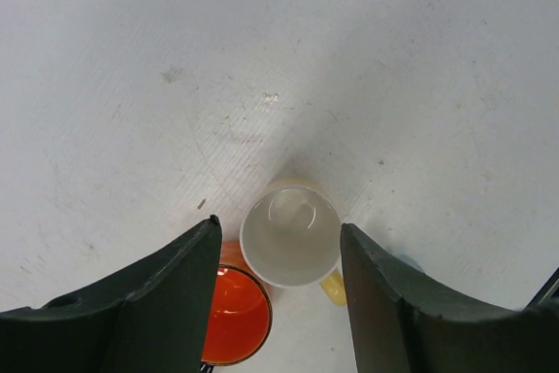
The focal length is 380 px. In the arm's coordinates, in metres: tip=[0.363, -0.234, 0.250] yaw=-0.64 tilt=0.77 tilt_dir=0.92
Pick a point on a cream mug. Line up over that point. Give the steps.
Cream mug: pixel (291, 237)
Spot straight below the gripper: (284, 188)
Error right in the picture ≈ 0.006 m
Error up in the picture ≈ -0.062 m
Picture right, in the arm's axes = (cos(yaw), sin(yaw)) = (cos(-0.64), sin(-0.64)) = (0.802, -0.597)
Picture up, in the arm's axes = (-sin(yaw), cos(yaw)) = (0.597, 0.802)
Move = error right · picture right + error up · picture up = 0.006 · (0.802, -0.597) + (-0.062) · (0.597, 0.802) = (-0.032, -0.053) m
Goal = tip + move = (0.363, -0.234) + (-0.032, -0.053) = (0.331, -0.287) m
Distance to move = √((-0.032)² + (-0.053)²) = 0.062 m
Lined up before the move (within 0.02 m)? 0.062 ≥ 0.02, so no
